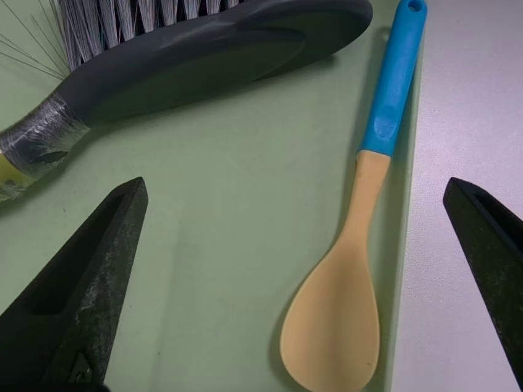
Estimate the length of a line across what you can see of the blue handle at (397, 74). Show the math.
True size ≈ 1.4 cm
Edges: (380, 70), (411, 78)
Size in the image = sqrt((411 - 380)^2 + (78 - 70)^2) = 32 px
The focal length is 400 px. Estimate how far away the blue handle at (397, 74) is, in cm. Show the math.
Distance from the camera = focal length * true size / size in the image = 400 * 1.4 / 32 = 17.5 cm
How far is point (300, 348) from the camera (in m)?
0.169
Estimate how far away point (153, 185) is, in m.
0.185
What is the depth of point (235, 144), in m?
0.190
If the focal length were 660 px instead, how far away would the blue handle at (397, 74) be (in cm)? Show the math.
Distance from the camera = focal length * true size / size in the image = 660 * 1.4 / 32 = 28.9 cm
